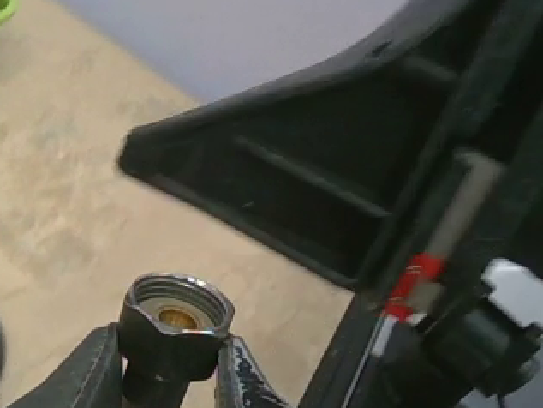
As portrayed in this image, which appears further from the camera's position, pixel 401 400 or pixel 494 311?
pixel 401 400

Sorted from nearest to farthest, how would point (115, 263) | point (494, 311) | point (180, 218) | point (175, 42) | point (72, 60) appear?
point (494, 311) → point (115, 263) → point (180, 218) → point (72, 60) → point (175, 42)

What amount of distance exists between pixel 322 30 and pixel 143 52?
0.827ft

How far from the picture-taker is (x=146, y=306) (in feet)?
0.452

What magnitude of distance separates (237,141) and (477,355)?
39.8cm

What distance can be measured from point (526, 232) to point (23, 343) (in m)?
0.382

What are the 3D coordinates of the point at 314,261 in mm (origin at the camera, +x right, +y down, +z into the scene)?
(12, 16, 189)

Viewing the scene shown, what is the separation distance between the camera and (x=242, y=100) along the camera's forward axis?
0.186m

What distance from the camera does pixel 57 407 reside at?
94mm

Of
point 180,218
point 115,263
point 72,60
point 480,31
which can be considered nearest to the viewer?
point 480,31

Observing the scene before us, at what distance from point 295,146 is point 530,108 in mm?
60

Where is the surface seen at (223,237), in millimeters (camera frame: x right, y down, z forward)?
(-50, 34, 676)

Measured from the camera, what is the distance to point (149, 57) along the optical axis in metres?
0.908

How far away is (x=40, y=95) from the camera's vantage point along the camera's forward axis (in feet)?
2.284

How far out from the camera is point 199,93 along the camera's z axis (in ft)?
2.963

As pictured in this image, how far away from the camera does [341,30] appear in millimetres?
809

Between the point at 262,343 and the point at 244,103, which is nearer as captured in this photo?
the point at 244,103

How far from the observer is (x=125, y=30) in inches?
35.59

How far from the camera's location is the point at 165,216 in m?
0.652

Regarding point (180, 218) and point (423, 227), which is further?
point (180, 218)

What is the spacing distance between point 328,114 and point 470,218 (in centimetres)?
4.6

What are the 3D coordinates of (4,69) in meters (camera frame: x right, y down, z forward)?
(-0.287, -0.145, 0.698)
